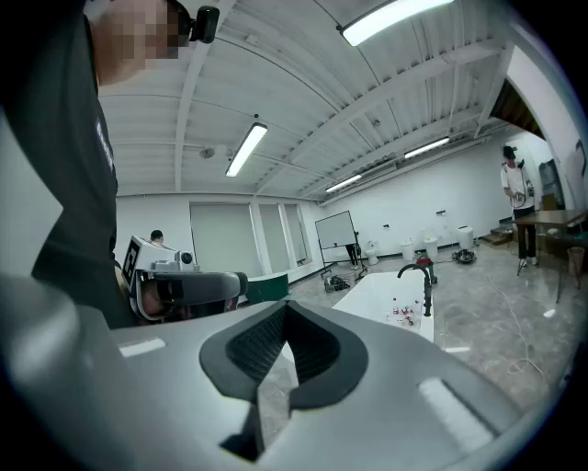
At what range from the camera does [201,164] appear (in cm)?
217.4

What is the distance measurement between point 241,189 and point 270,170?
0.942m

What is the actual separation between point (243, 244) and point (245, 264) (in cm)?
54.2

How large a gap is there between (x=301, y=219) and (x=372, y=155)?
10.116ft

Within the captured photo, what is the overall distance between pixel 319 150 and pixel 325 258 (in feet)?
12.584

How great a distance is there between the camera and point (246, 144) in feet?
5.462

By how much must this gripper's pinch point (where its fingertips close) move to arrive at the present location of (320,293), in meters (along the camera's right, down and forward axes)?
(0.663, 1.343, 2.856)

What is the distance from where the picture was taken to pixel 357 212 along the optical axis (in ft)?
16.227

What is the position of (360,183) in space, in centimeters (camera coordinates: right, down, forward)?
(234.8, -165.0, 428.1)

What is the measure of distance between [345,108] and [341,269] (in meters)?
4.231

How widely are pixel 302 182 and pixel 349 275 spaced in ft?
10.118

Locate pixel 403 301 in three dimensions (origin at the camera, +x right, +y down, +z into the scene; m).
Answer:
(1.224, 0.750, 1.176)

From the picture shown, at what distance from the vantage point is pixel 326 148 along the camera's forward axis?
8.677ft

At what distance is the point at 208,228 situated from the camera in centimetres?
307.3

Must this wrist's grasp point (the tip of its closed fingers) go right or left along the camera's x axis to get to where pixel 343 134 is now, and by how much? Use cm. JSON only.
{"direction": "right", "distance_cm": 100.0}

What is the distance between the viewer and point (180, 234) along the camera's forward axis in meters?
2.587

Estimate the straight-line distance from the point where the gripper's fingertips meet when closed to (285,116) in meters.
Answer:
2.326

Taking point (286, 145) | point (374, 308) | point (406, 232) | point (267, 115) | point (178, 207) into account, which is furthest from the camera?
point (406, 232)

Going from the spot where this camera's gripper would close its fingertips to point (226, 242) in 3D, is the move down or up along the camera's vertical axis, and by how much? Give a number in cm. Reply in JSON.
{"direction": "down", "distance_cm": 20.2}

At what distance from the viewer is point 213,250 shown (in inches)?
120.75

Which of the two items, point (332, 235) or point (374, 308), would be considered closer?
point (374, 308)

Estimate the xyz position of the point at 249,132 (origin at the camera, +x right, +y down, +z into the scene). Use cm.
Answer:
(-51.9, -123.7, 148.0)

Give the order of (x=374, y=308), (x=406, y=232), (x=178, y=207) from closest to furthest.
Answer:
(x=374, y=308) < (x=178, y=207) < (x=406, y=232)

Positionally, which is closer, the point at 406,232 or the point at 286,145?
the point at 286,145

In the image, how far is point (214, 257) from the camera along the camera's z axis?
3.055 metres

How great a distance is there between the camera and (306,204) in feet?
17.731

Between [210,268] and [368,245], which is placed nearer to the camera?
[210,268]
